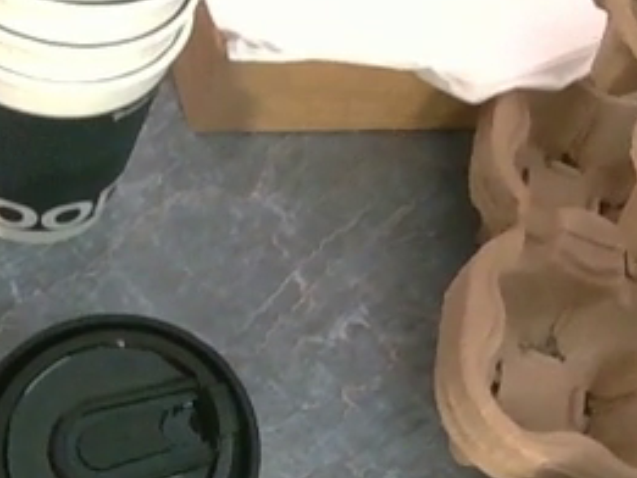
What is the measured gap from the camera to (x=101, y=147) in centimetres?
34.5

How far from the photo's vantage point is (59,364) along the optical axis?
29.5 centimetres

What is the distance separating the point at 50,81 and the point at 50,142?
0.033 meters

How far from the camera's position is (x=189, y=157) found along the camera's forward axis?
44.2cm

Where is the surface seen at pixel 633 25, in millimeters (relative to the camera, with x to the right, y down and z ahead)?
(105, -71, 311)

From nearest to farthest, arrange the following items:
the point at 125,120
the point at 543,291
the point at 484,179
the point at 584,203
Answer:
1. the point at 125,120
2. the point at 543,291
3. the point at 484,179
4. the point at 584,203

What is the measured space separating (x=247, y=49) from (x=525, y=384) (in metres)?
0.181

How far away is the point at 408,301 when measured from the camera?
43.4 cm

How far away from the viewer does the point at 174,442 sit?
0.291m

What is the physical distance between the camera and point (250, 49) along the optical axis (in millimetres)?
398

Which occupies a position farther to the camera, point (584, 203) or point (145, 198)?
point (584, 203)

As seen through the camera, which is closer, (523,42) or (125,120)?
(125,120)

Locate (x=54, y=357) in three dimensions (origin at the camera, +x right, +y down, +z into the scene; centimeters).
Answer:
(-7.8, 3.5, 29.6)

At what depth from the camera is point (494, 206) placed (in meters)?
0.414

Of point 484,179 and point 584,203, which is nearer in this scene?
point 484,179

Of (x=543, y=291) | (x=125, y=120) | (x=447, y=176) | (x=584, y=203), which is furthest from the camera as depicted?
(x=447, y=176)

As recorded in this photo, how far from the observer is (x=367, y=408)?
0.396 metres

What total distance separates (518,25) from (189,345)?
225 mm

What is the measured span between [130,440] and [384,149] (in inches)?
9.32

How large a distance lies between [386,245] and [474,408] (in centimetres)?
12.5

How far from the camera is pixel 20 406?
288 mm

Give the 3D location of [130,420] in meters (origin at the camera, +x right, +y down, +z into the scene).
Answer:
(-0.055, 0.054, 0.290)

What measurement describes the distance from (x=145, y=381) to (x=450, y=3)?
0.285 metres
